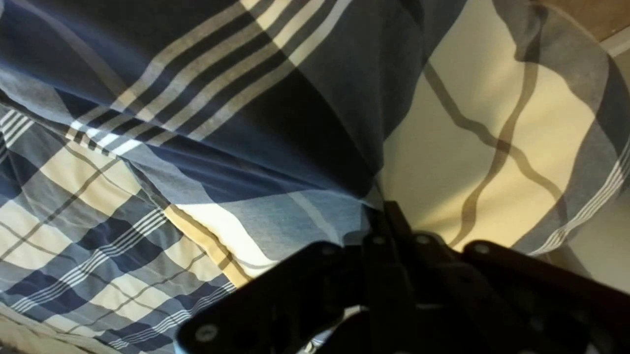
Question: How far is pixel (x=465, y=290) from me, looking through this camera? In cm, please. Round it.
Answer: about 9 cm

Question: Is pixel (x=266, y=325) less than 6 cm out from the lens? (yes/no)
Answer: no

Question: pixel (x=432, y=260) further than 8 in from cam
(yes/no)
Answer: no

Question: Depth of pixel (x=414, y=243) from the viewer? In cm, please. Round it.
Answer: about 13 cm

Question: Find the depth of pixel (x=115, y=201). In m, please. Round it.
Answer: about 0.77 m

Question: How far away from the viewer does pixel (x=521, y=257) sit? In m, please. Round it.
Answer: about 0.12 m

